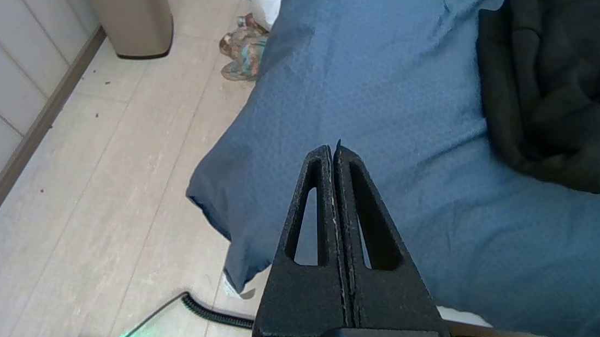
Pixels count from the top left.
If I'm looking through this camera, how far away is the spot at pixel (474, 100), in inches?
Approximately 13.7 inches.
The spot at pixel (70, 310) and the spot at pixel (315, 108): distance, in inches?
Approximately 23.2 inches.
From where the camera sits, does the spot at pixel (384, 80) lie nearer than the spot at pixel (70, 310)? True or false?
True.
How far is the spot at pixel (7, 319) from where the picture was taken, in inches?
Approximately 23.8 inches.
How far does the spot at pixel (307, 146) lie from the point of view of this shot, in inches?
Approximately 13.1 inches.
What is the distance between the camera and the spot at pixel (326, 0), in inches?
Approximately 14.8 inches.
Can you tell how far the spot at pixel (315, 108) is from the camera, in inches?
Approximately 13.1 inches.
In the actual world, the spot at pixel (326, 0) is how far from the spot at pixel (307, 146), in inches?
Approximately 6.4 inches.
